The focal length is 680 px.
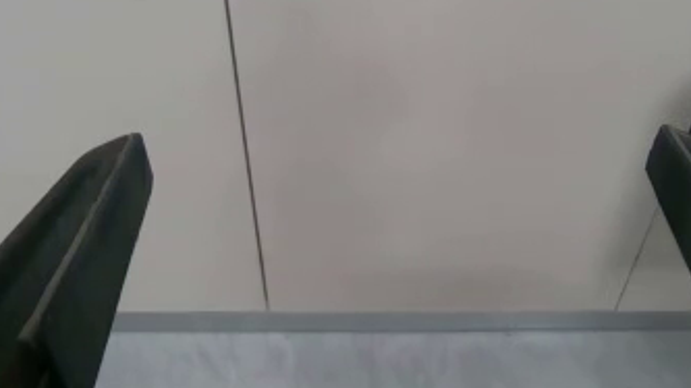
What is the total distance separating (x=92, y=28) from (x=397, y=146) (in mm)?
273

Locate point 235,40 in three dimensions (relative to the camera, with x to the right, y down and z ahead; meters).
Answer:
(-0.087, -0.121, 0.538)

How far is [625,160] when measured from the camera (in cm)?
63.9

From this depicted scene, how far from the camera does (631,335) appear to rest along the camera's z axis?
0.89m

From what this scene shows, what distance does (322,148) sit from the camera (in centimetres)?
61.9

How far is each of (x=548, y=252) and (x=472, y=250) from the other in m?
0.08

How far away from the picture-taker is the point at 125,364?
865mm

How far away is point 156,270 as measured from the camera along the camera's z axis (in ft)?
2.43

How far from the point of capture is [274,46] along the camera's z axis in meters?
0.54

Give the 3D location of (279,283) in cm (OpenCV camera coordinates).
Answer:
(-7.4, 9.8, 75.8)

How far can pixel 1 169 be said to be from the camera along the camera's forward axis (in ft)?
2.08

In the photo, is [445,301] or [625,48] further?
[445,301]

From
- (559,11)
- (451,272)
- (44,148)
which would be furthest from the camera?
(451,272)

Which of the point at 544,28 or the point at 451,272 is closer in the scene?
the point at 544,28

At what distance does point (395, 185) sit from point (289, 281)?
0.593 ft

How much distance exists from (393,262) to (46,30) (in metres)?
0.40

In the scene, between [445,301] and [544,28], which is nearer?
[544,28]

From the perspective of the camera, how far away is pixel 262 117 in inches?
23.33

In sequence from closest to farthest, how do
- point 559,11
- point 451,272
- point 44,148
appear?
point 559,11 < point 44,148 < point 451,272

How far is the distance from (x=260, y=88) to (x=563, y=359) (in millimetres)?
552

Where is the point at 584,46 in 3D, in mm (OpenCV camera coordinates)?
(194, -120, 550)

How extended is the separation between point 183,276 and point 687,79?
1.759 feet

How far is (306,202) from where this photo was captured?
2.196 ft
